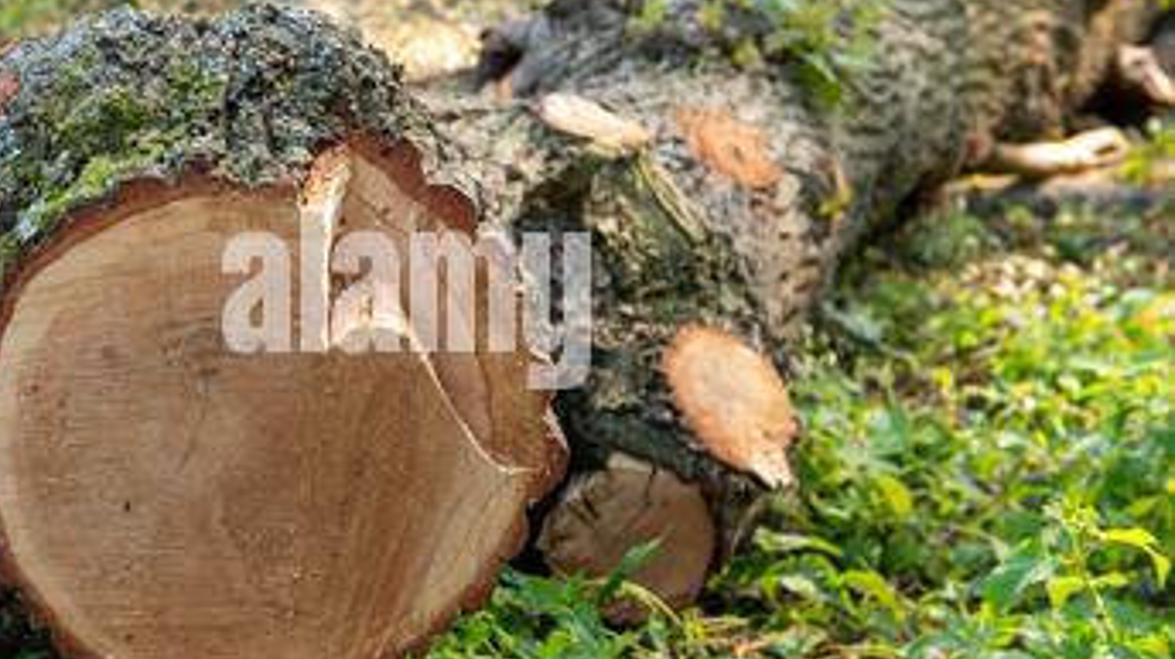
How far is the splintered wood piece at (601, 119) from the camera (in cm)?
360.4
